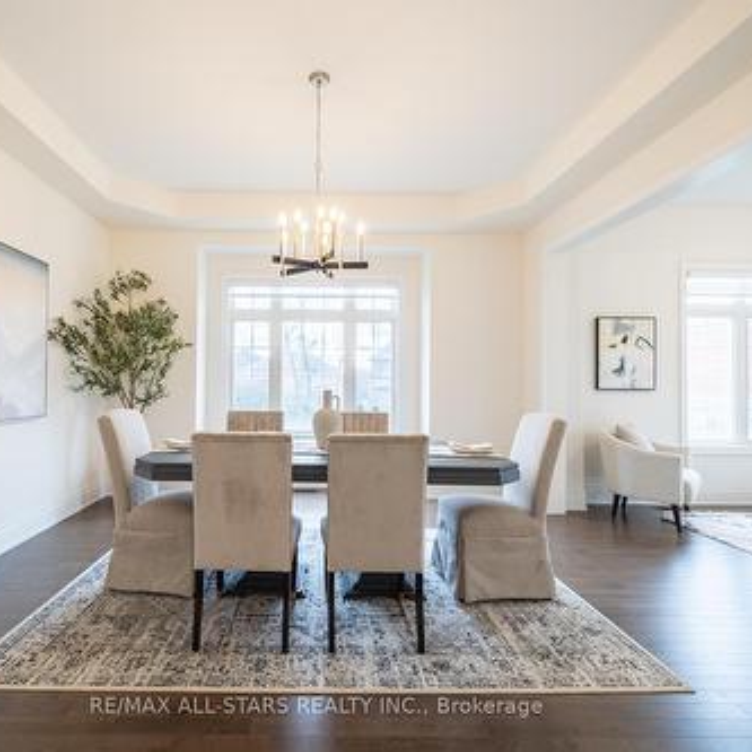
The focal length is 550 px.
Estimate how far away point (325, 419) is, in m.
3.30
